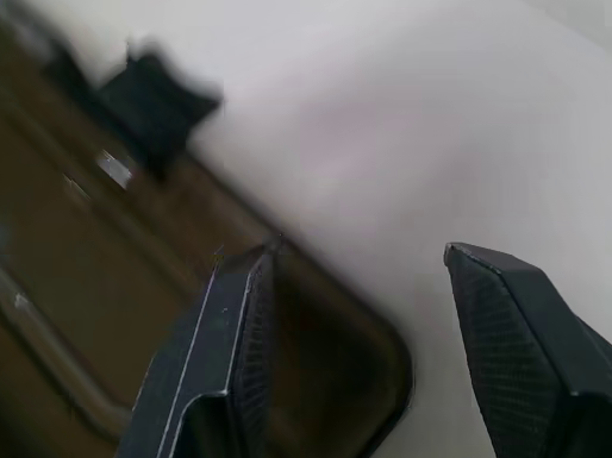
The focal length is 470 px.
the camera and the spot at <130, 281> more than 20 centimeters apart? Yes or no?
no
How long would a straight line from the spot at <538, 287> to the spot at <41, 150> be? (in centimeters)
12.5 centimeters
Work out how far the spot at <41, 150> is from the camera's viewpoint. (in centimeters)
12.7 centimeters
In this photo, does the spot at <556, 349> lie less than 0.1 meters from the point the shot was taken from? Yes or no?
yes
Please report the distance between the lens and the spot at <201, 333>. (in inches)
2.6 inches
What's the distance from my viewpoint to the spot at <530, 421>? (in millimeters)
65 millimeters
